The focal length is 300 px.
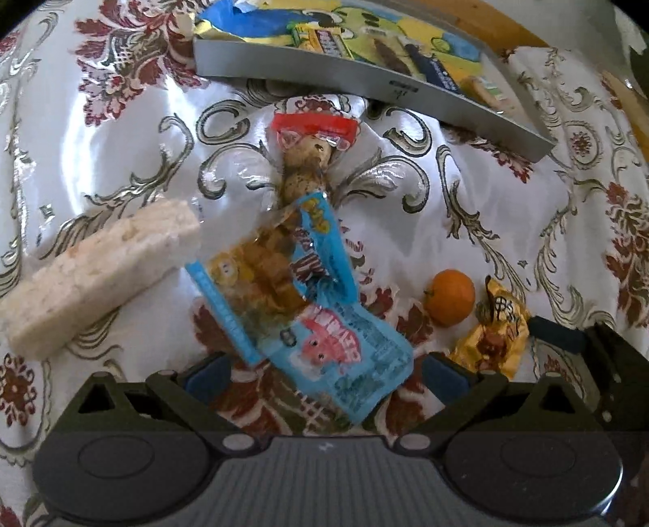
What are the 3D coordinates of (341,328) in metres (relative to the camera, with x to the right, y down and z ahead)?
(0.008, 0.026, 0.164)

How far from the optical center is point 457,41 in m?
0.31

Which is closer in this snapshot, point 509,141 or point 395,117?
point 395,117

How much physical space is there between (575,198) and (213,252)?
38.6 centimetres

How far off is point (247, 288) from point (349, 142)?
0.12m

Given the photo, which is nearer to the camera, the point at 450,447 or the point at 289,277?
the point at 450,447

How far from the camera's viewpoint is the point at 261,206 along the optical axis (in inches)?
7.18

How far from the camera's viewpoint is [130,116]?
0.503 ft

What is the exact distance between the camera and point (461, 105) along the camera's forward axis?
0.655ft

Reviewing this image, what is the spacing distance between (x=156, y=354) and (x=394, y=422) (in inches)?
5.09

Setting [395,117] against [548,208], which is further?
[548,208]

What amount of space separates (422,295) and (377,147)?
0.10m

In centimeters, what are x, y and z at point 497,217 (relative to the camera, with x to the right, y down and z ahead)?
(14.6, -5.5, 22.4)

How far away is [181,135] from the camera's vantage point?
0.16m

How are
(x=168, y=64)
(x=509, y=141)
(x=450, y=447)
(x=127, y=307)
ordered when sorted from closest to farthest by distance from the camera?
(x=450, y=447), (x=127, y=307), (x=168, y=64), (x=509, y=141)

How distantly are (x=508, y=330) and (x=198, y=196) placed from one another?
22.6 centimetres

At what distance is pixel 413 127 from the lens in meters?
0.20

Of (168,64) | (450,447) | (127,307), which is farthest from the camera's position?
(168,64)

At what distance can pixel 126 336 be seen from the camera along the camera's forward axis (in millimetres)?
130

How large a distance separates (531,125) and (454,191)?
0.599ft

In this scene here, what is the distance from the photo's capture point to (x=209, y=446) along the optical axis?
2.23 inches

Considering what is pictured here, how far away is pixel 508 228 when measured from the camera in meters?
0.23

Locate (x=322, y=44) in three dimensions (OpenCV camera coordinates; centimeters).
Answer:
(-0.5, -21.5, 20.9)
